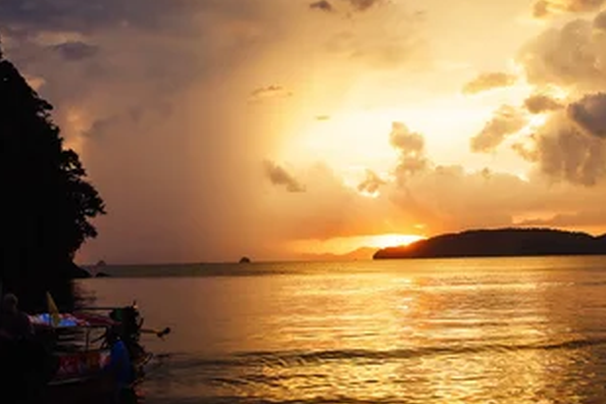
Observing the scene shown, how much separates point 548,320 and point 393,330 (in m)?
11.6

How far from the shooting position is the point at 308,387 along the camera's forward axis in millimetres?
31127

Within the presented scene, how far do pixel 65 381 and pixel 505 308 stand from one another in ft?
178

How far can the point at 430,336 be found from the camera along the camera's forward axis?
165 feet

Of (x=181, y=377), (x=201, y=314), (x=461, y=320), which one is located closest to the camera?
(x=181, y=377)

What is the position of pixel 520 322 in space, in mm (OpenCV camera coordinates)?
(15447, 8612, 57411)

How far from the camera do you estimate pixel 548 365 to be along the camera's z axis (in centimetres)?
3502

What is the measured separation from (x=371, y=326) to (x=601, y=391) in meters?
32.2

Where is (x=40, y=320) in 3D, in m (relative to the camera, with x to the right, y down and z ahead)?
(-9.97, 4.54, 33.13)

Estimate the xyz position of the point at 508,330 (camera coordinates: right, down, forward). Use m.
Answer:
(13.19, 8.27, 51.93)

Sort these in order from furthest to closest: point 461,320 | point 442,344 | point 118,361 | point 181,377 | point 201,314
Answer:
point 201,314 → point 461,320 → point 442,344 → point 181,377 → point 118,361

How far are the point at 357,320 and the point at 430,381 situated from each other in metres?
35.2

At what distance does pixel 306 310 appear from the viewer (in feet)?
264

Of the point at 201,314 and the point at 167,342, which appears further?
the point at 201,314

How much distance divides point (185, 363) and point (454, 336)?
1788cm

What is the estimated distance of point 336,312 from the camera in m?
77.9

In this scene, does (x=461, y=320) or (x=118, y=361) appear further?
(x=461, y=320)

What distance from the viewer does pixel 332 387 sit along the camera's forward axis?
102 ft

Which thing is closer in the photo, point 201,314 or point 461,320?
point 461,320

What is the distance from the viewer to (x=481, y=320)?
61.2 m

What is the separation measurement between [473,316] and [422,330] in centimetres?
1246

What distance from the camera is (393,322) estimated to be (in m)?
63.1

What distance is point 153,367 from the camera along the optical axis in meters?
38.4
